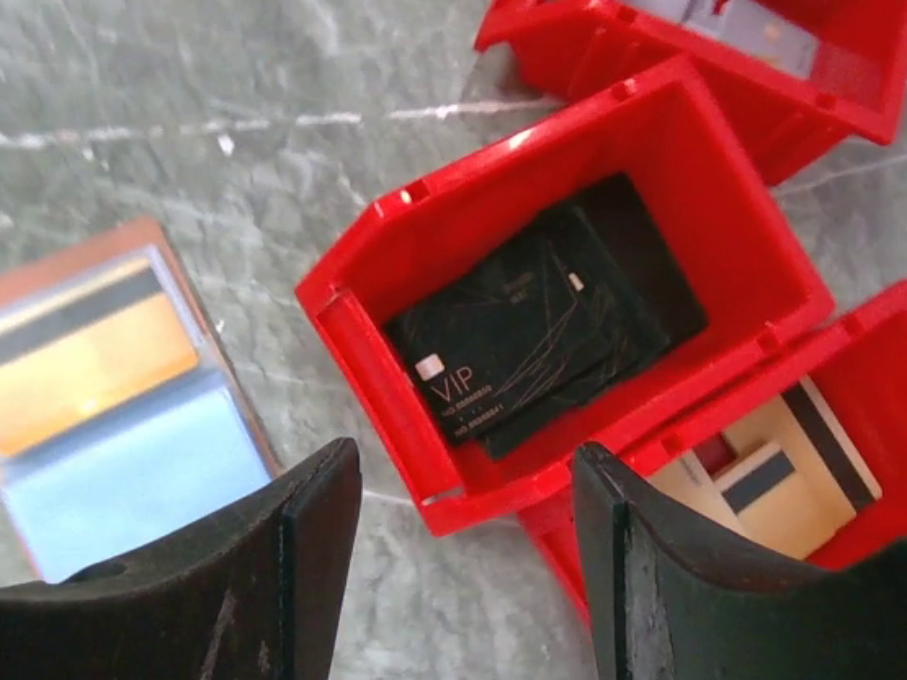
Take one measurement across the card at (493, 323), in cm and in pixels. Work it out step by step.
True size ~ 6.5 cm
Endpoints: (462, 277), (541, 395)
Apparent size = sqrt((541 - 462)**2 + (395 - 277)**2) = 142 px
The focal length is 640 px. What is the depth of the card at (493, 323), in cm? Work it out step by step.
Distance from the camera = focal length * true size / apparent size = 640 * 6.5 / 142 = 29.3 cm
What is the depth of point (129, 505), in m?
0.265
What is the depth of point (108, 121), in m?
0.292
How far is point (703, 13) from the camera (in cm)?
33.6
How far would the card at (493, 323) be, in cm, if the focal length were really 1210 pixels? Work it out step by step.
Distance from the camera = focal length * true size / apparent size = 1210 * 6.5 / 142 = 55.4 cm
